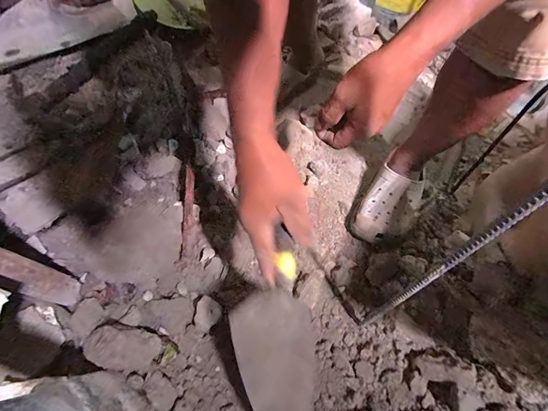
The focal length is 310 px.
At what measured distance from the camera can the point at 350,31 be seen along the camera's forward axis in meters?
1.024

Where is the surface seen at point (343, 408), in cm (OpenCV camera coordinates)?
(10.5, 30.4, 46.6)

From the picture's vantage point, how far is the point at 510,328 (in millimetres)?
453

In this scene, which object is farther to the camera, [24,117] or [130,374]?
[24,117]

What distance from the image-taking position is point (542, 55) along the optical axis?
0.325m

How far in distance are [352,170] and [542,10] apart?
450 mm

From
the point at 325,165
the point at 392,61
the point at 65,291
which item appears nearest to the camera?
the point at 392,61

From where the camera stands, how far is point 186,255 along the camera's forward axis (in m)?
0.521

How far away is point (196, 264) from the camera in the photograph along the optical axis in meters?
0.524

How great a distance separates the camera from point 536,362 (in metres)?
0.410

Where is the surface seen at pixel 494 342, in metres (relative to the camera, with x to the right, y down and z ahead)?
(0.322, 0.200, 0.455)

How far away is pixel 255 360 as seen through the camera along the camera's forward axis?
34.3 cm

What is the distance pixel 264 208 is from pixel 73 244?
1.353 ft

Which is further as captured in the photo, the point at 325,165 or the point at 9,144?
the point at 325,165

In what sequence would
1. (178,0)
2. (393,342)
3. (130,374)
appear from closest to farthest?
(130,374), (393,342), (178,0)

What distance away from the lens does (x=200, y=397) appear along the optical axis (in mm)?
424

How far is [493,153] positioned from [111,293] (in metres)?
0.873

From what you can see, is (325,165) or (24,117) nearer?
(24,117)

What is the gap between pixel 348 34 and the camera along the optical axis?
1025 mm

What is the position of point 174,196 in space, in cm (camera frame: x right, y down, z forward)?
(-19.7, -1.8, 61.9)

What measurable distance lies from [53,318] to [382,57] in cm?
54.8

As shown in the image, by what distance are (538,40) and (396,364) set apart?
451mm

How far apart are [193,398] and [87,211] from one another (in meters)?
0.381
